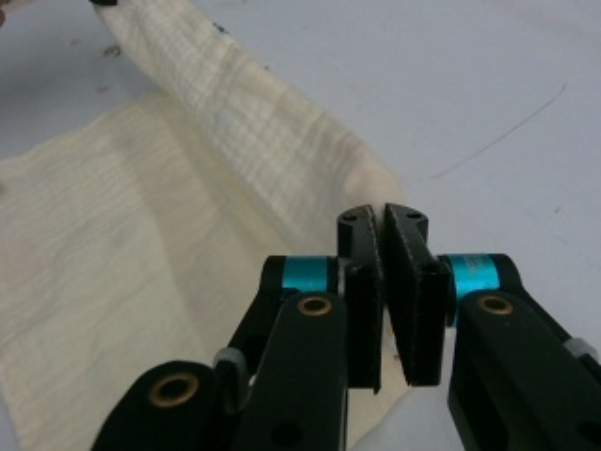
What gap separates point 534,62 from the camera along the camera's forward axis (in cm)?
26.2

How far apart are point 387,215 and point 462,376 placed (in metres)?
0.05

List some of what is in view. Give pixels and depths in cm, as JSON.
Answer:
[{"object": "cloth", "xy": [154, 245], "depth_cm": 24.0}]

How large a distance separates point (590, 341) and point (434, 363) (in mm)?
129

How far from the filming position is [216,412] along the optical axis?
0.178ft

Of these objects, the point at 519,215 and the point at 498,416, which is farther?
the point at 519,215

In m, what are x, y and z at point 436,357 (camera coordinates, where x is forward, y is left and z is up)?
(0.078, -0.027, -0.026)

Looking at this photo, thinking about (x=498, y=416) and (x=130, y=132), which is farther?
(x=130, y=132)

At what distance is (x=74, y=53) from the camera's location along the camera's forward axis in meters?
0.39

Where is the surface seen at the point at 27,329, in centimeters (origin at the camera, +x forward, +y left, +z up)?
(22.6, 14.2, -5.5)

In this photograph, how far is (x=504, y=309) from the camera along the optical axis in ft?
0.21

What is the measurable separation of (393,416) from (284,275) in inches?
4.36

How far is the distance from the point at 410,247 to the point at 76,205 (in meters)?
0.25

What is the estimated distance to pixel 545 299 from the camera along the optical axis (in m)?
0.17

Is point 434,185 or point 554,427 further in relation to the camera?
point 434,185

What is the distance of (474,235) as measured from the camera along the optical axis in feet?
0.66

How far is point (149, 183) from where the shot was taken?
27.0 centimetres

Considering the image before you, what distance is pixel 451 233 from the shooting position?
203mm
